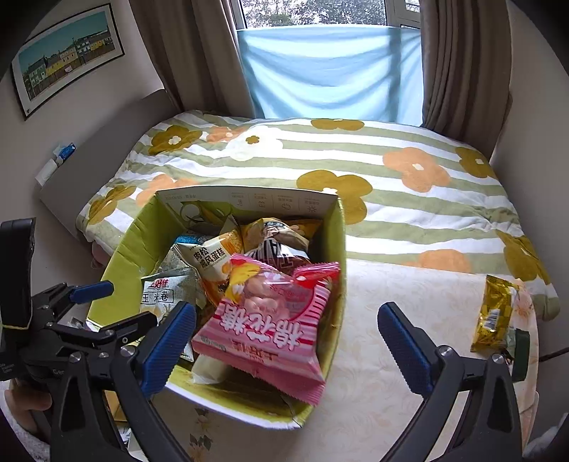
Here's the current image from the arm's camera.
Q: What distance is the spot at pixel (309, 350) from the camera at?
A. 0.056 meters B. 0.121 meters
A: B
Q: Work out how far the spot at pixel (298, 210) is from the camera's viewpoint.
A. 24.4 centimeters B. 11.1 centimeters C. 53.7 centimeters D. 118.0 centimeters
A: A
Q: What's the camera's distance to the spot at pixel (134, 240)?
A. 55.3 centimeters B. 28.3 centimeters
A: B
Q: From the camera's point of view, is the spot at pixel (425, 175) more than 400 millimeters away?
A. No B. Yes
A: B
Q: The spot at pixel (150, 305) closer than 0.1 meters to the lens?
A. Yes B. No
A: B
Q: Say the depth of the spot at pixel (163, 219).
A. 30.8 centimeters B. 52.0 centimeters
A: A
